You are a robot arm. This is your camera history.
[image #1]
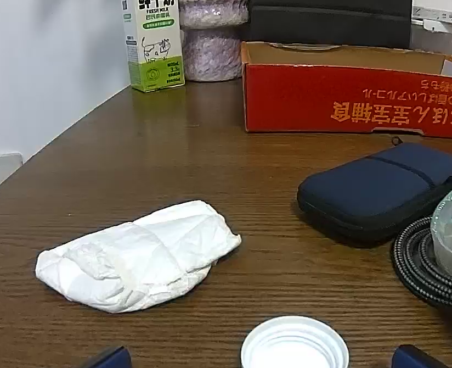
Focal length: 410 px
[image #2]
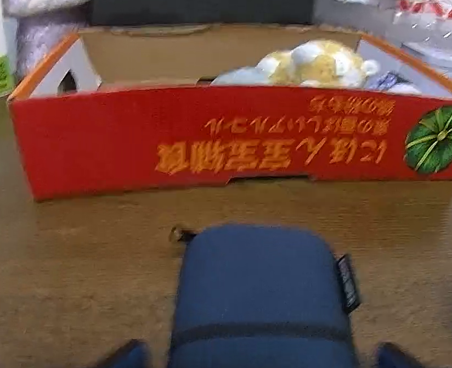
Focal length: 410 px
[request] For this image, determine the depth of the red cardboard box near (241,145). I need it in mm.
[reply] 257 mm
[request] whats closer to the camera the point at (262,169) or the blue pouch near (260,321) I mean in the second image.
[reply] the blue pouch near (260,321)
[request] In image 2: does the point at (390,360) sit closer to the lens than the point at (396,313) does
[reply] yes
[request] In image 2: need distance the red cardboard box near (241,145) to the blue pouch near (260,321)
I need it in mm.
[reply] 142 mm
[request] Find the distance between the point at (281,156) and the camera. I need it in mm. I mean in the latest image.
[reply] 267 mm
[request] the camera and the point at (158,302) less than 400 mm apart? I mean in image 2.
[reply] yes
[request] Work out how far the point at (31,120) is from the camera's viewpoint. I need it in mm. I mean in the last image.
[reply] 221 mm
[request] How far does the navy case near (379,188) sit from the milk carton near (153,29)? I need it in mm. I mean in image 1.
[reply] 487 mm
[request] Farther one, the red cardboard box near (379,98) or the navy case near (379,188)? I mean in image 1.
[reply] the red cardboard box
